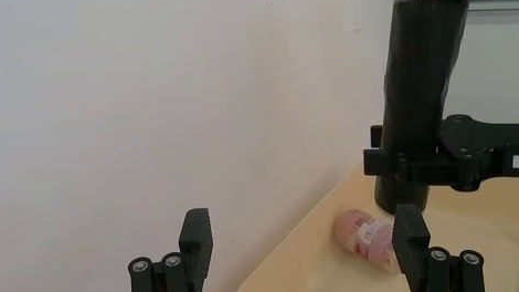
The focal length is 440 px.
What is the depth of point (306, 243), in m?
0.467
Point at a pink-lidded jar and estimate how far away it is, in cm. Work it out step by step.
Pixel: (362, 235)
Edges: (362, 257), (381, 220)
Size in pixels = √((381 − 362)² + (257 − 220)²) = 42 px
Real size ≈ 4.7 cm
Depth = focal length × real size ÷ size in pixels = 440 × 4.7 ÷ 42 = 49.2 cm
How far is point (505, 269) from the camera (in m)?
0.480
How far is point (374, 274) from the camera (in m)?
0.490
